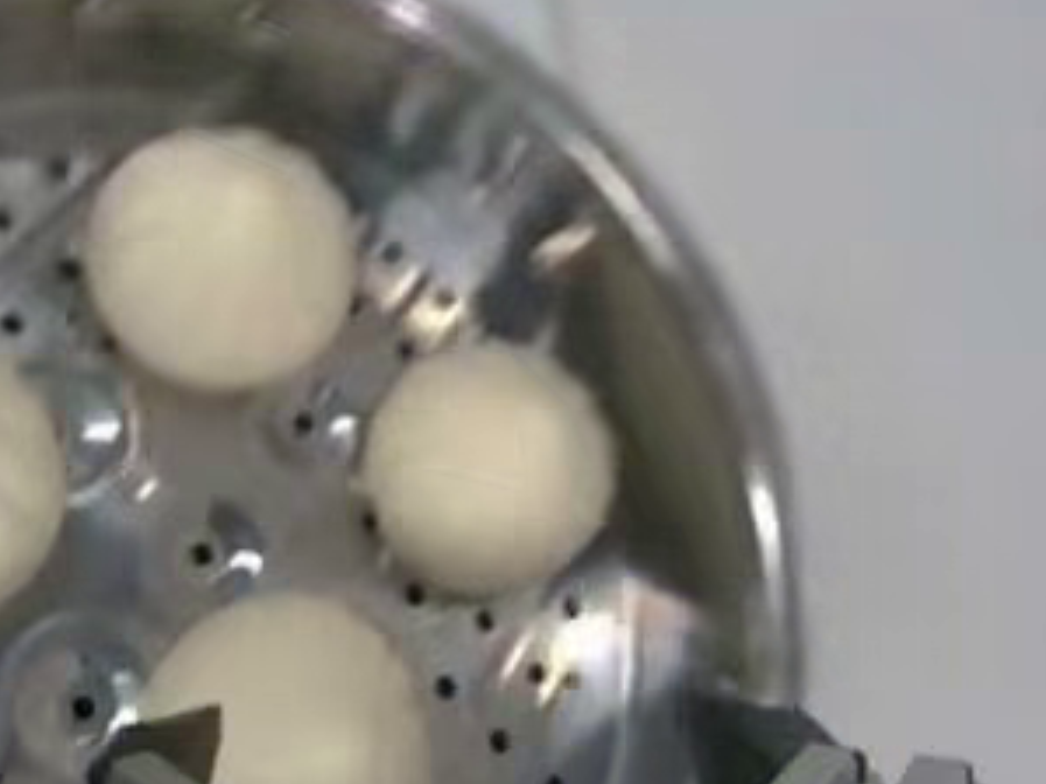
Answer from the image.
(1) Point to a baozi, then give the depth in cm. Write "can't see it" for anything that's not in the picture.
Solution: (222, 257), 31.0 cm
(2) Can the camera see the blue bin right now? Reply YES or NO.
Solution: NO
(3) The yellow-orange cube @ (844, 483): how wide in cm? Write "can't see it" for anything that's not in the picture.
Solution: can't see it
